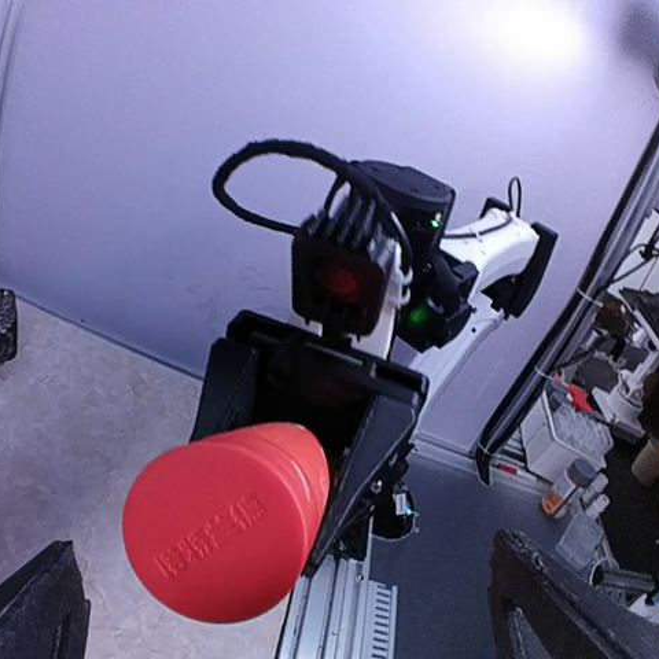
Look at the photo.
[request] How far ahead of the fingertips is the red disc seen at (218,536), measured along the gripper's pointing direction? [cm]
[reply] about 1.6 centimetres
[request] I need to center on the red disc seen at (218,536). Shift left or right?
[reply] left
